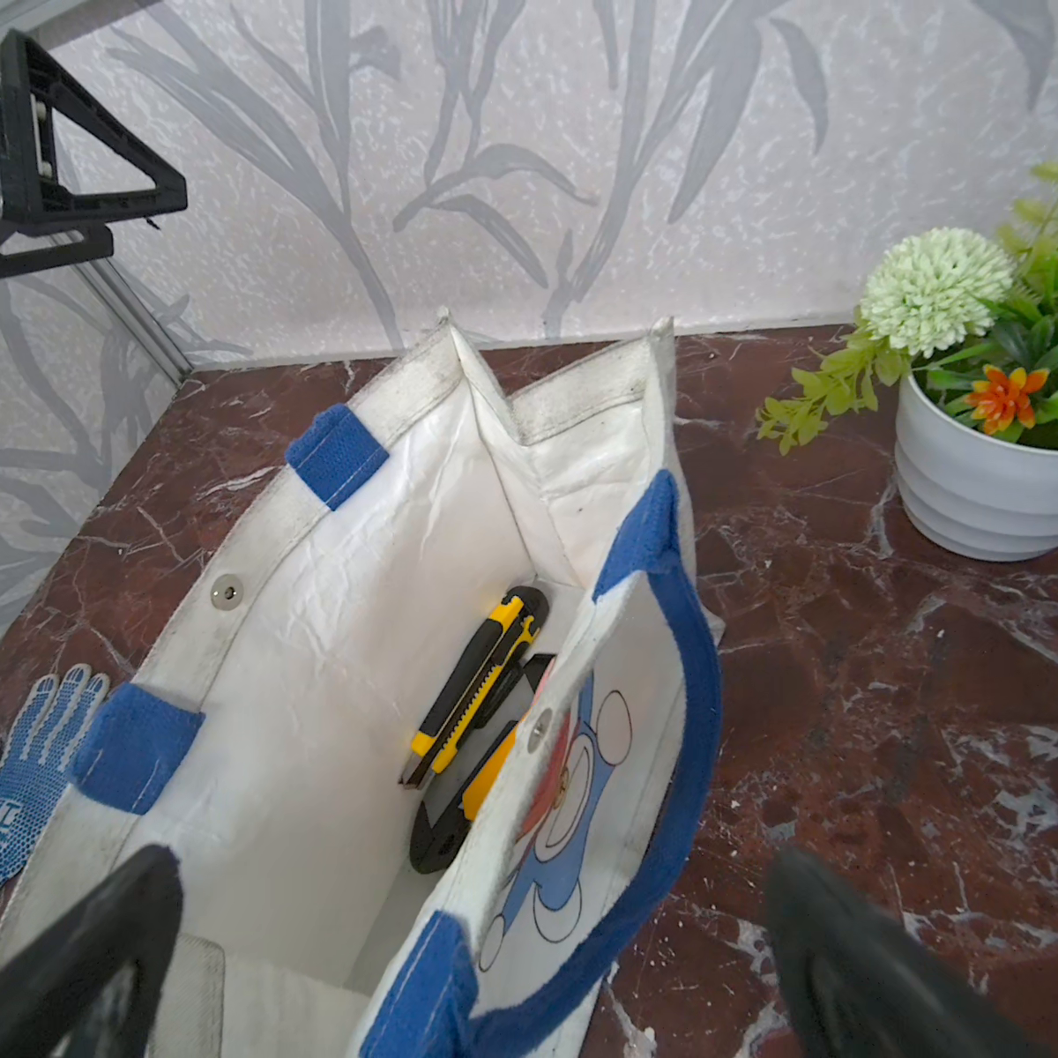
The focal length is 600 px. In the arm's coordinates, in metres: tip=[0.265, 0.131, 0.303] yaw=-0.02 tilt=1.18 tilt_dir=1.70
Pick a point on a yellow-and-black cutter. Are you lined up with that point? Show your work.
Yellow-and-black cutter: pixel (465, 703)
Where the gripper would land, going straight down: (659, 1007)
Error right in the picture: about -0.094 m
Error up in the picture: about 0.152 m
Picture right, in the arm's axes = (cos(yaw), sin(yaw)) = (cos(-0.02), sin(-0.02)) = (1.000, -0.020)
Picture up, in the arm's axes = (-sin(yaw), cos(yaw)) = (0.020, 1.000)
Move = error right * picture right + error up * picture up = -0.094 * (1.000, -0.020) + 0.152 * (0.020, 1.000) = (-0.091, 0.154) m
Target = tip + move = (0.265, 0.131) + (-0.091, 0.154) = (0.174, 0.285) m
Length of the move = sqrt((-0.091)^2 + 0.154^2) = 0.179 m
Lined up (within 0.02 m)? 0.179 >= 0.02, so no
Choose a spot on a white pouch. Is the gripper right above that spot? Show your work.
White pouch: pixel (443, 494)
Where the gripper would land, going straight down: (659, 1007)
Error right in the picture: about -0.061 m
Error up in the picture: about 0.204 m
Picture right, in the arm's axes = (cos(yaw), sin(yaw)) = (cos(-0.02), sin(-0.02)) = (1.000, -0.020)
Picture up, in the arm's axes = (-sin(yaw), cos(yaw)) = (0.020, 1.000)
Move = error right * picture right + error up * picture up = -0.061 * (1.000, -0.020) + 0.204 * (0.020, 1.000) = (-0.057, 0.205) m
Target = tip + move = (0.265, 0.131) + (-0.057, 0.205) = (0.208, 0.336) m
Length of the move = sqrt((-0.057)^2 + 0.205^2) = 0.213 m
Lined up (within 0.02 m)? 0.213 >= 0.02, so no
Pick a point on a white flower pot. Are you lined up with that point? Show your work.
White flower pot: pixel (1001, 501)
Where the gripper would land, going straight down: (659, 1007)
Error right in the picture: about 0.225 m
Error up in the picture: about 0.199 m
Picture right, in the arm's axes = (cos(yaw), sin(yaw)) = (cos(-0.02), sin(-0.02)) = (1.000, -0.020)
Picture up, in the arm's axes = (-sin(yaw), cos(yaw)) = (0.020, 1.000)
Move = error right * picture right + error up * picture up = 0.225 * (1.000, -0.020) + 0.199 * (0.020, 1.000) = (0.229, 0.195) m
Target = tip + move = (0.265, 0.131) + (0.229, 0.195) = (0.494, 0.326) m
Length of the move = sqrt(0.229^2 + 0.195^2) = 0.301 m
Lined up (within 0.02 m)? 0.301 >= 0.02, so no
